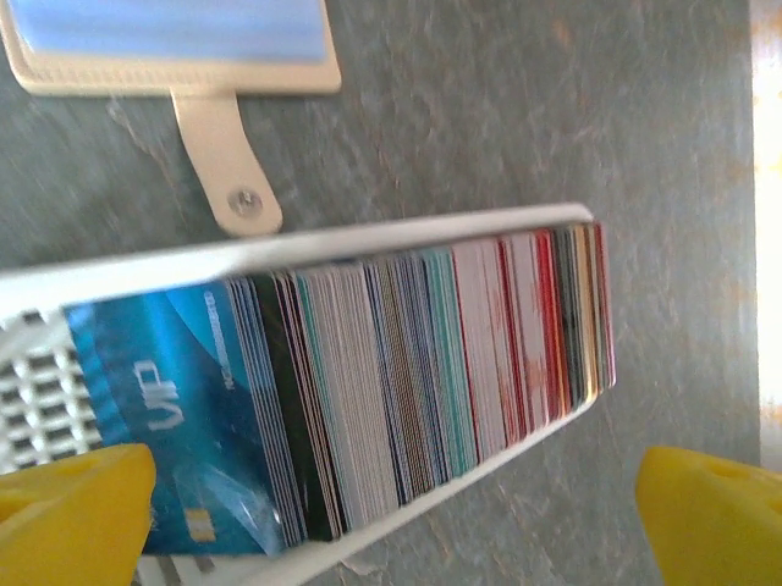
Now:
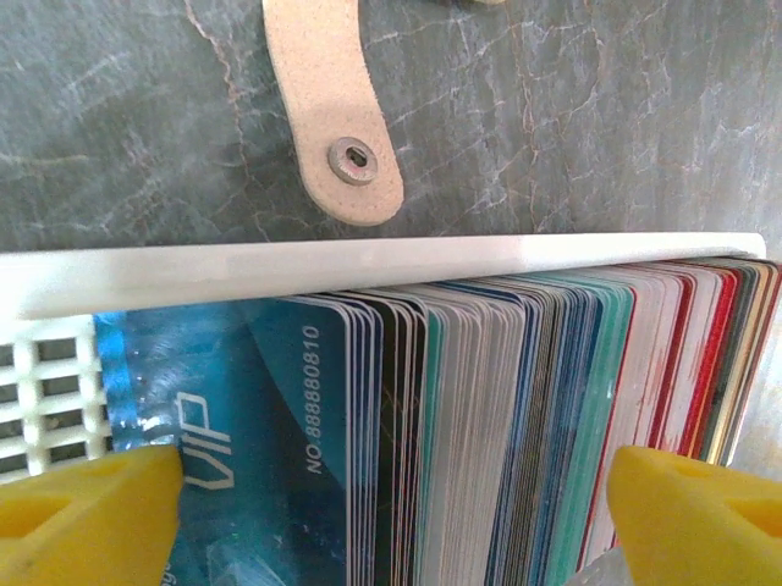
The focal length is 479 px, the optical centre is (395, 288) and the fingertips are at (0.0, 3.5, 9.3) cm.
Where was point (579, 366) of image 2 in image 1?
[421, 303]
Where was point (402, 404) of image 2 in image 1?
[291, 332]
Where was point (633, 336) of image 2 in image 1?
[462, 279]
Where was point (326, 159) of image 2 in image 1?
[228, 203]
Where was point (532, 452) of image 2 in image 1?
[401, 365]
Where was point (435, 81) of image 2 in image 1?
[305, 147]
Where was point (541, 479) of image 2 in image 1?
[416, 385]
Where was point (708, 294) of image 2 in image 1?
[525, 247]
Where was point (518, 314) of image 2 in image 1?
[358, 271]
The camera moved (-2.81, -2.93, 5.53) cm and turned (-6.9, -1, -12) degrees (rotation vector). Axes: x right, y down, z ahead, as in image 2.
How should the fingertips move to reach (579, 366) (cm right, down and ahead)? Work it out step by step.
Match in image 1: (421, 303)
Lens distortion: small
Without the rotation = (421, 303) rotated by (6.9, 1, 12) degrees = (432, 252)
Shift in x = 432 - 579 = -147 px
Pixels from centre = 432 - 395 = 37 px
Depth = (focal length * move right - pixels from centre * move ahead) / shift = (479 * (-2.81) - 37 * 5.53) / (-147) = (-1345.99 - 204.61) / (-147) = -1550.6 / (-147) = 10.5 cm
Right of the camera = (x - centre x) * depth / focal length = (579 - 395) * 10.5 / 479 = 4.0 cm
Down from the camera = (y - centre y) * depth / focal length = (366 - 288) * 10.5 / 479 = 1.7 cm
From the fingertips = (right, down, depth) - fingertips = (4.0, 1.7, 10.5) - (0.0, 3.5, 9.3) = (4.0, -1.8, 1.2) cm
Between the fingers? no
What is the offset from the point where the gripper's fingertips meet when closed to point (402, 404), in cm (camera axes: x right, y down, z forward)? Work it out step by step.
Match in image 1: (291, 332)
Lens distortion: small
Without the rotation = (291, 332) rotated by (6.9, 1, 12) degrees = (299, 253)
Shift in y = 253 - 404 = -151 px
Pixels from centre = 253 - 288 = -35 px
Depth = (focal length * move down - pixels from centre * move ahead) / shift = (479 * (-2.93) - (-35) * 5.53) / (-151) = (-1403.47 - (-193.55)) / (-151) = -1209.92 / (-151) = 8.0 cm
Right of the camera = (x - centre x) * depth / focal length = (402 - 395) * 8.0 / 479 = 0.1 cm
Down from the camera = (y - centre y) * depth / focal length = (404 - 288) * 8.0 / 479 = 1.9 cm
From the fingertips = (right, down, depth) - fingertips = (0.1, 1.9, 8.0) - (0.0, 3.5, 9.3) = (0.1, -1.6, -1.3) cm
Between the fingers? no
